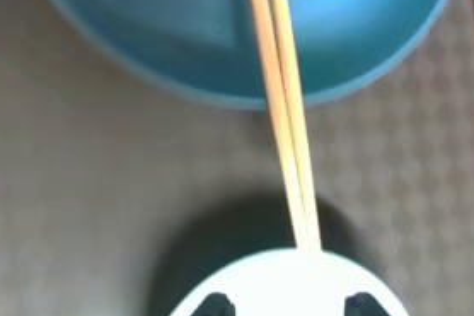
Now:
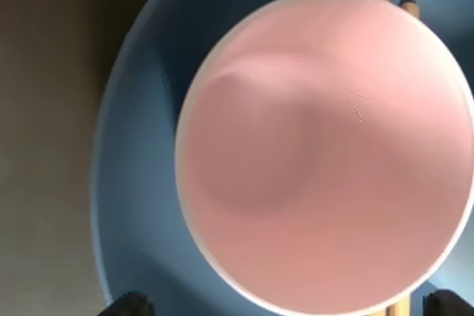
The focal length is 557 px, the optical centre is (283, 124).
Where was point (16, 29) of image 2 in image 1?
out of view
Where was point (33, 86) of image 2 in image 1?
out of view
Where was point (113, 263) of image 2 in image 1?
out of view
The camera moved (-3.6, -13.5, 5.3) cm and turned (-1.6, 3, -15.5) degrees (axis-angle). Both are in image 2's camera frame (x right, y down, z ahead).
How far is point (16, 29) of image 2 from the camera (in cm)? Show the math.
Same point in image 1: out of view, so can't triangulate
Estimated depth ≈ 18.6 cm
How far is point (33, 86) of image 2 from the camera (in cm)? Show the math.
Same point in image 1: out of view, so can't triangulate
Estimated depth ≈ 18.8 cm
